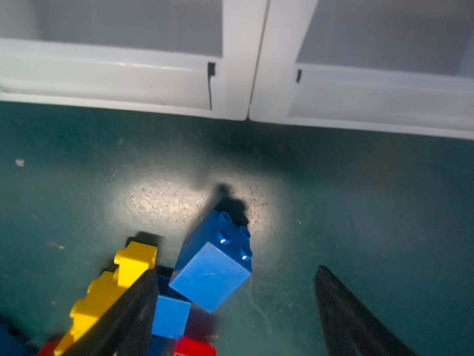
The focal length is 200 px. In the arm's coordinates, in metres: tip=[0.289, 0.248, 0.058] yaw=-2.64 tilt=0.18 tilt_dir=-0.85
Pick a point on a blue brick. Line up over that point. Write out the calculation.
Blue brick: at (213, 268)
Spot straight below the gripper: (229, 252)
Offset right in the image ≈ -0.010 m
Offset up in the image ≈ -0.009 m
Image right, in the arm's axes = (cos(yaw), sin(yaw)) = (cos(-2.64), sin(-2.64)) = (-0.877, -0.481)
Image up, in the arm's axes = (-sin(yaw), cos(yaw)) = (0.481, -0.877)
Move = offset right * image right + offset up * image up = -0.010 * (-0.877, -0.481) + (-0.009) * (0.481, -0.877) = (0.004, 0.013) m
New position = tip + move = (0.289, 0.248) + (0.004, 0.013) = (0.293, 0.261) m
Length of the move = sqrt(0.004^2 + 0.013^2) = 0.014 m
Already lined up (within 0.02 m)? 0.014 < 0.02, so yes
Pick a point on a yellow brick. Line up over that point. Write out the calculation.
Yellow brick: at (135, 259)
Spot straight below the gripper: (229, 252)
Offset right in the image ≈ -0.063 m
Offset up in the image ≈ -0.019 m
Image right, in the arm's axes = (cos(yaw), sin(yaw)) = (cos(-2.64), sin(-2.64)) = (-0.877, -0.481)
Image up, in the arm's axes = (-sin(yaw), cos(yaw)) = (0.481, -0.877)
Move = offset right * image right + offset up * image up = -0.063 * (-0.877, -0.481) + (-0.019) * (0.481, -0.877) = (0.046, 0.047) m
New position = tip + move = (0.289, 0.248) + (0.046, 0.047) = (0.335, 0.295) m
Length of the move = sqrt(0.046^2 + 0.047^2) = 0.066 m
Already lined up (within 0.02 m)? 0.066 >= 0.02, so no
